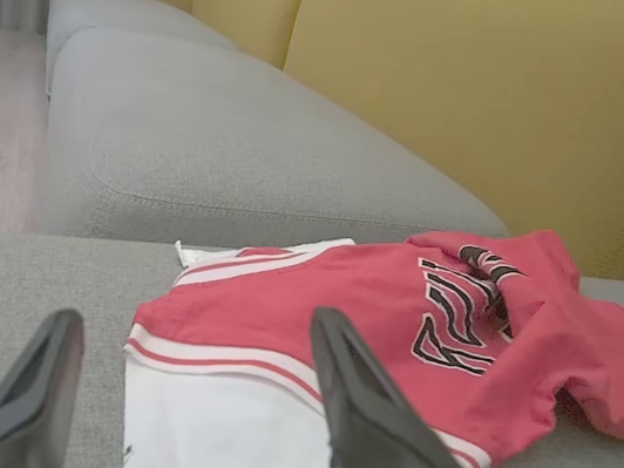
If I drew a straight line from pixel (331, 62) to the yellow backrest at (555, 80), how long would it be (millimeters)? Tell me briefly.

The distance from pixel (331, 62) to the yellow backrest at (555, 80) is 643 mm.

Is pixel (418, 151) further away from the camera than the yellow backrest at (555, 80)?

Yes.

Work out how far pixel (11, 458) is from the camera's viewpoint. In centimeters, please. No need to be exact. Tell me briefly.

The depth of pixel (11, 458) is 6 cm.

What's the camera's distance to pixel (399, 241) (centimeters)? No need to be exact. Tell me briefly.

The camera is separated from pixel (399, 241) by 68 cm.

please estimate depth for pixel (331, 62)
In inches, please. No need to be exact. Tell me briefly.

The z-distance from the camera to pixel (331, 62) is 55 in.

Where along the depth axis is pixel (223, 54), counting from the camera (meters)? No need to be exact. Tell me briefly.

The z-distance from the camera to pixel (223, 54) is 1.36 m.

